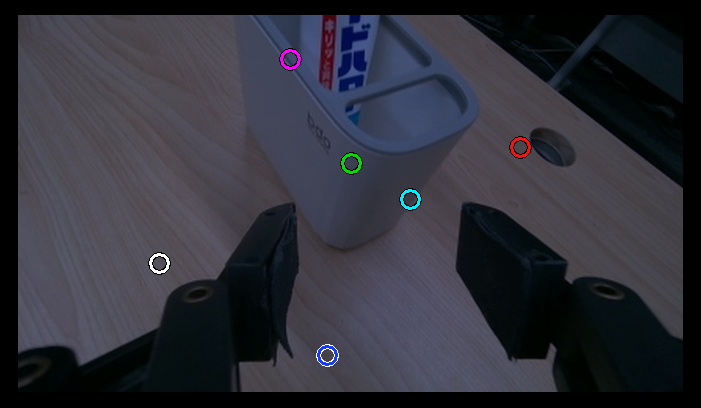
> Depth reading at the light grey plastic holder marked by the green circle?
Looking through the camera, the light grey plastic holder marked by the green circle is about 150mm away.
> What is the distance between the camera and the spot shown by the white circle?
The spot shown by the white circle appears at a camera distance of 207mm.
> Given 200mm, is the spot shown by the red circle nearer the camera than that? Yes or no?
no
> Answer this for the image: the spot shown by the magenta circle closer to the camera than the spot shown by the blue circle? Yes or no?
yes
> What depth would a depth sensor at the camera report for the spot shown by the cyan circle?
In camera coordinates, the spot shown by the cyan circle has a depth of 204mm.
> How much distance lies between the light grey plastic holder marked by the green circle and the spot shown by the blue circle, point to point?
The segment joining the light grey plastic holder marked by the green circle and the spot shown by the blue circle has a length of 119mm.
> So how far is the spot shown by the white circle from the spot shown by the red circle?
A string stretched from the spot shown by the white circle to the spot shown by the red circle would measure 319mm.
